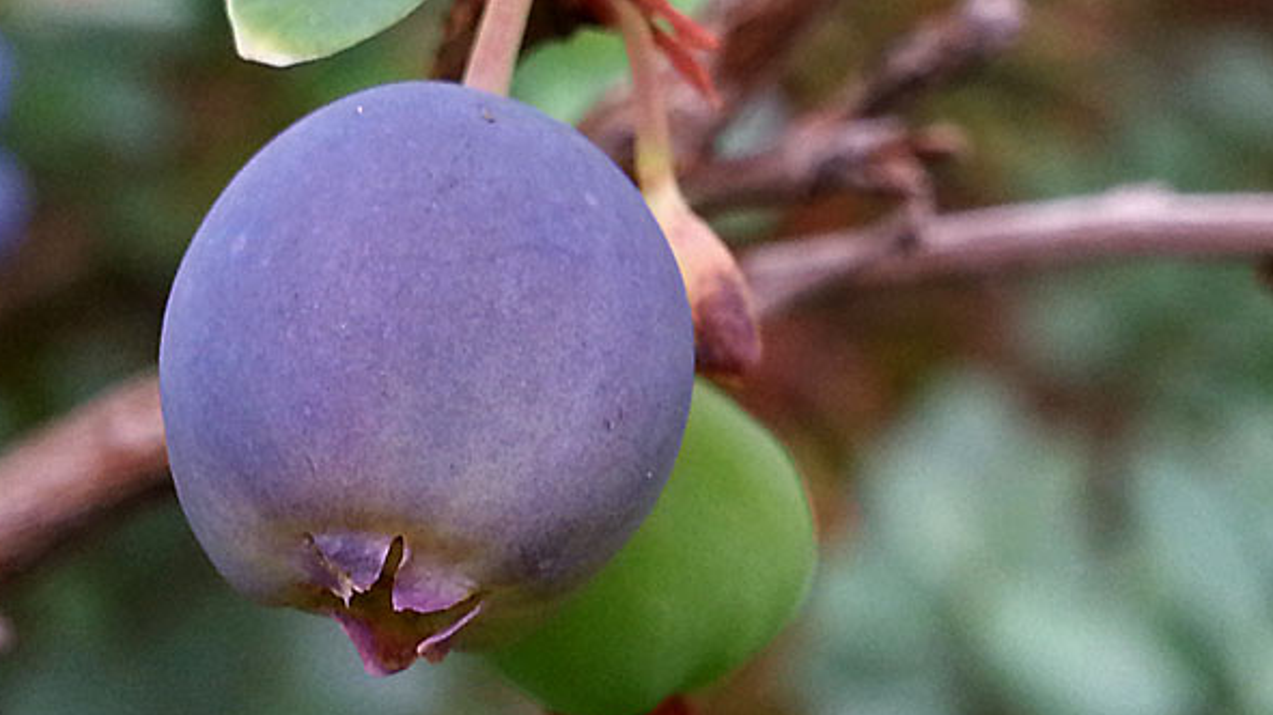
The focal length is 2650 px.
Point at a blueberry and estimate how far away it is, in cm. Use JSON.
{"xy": [421, 367], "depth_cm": 4.8}
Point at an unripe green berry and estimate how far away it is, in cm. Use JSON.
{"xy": [679, 578], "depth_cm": 5.7}
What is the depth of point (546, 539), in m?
0.049
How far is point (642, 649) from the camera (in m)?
0.056
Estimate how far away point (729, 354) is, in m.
0.057
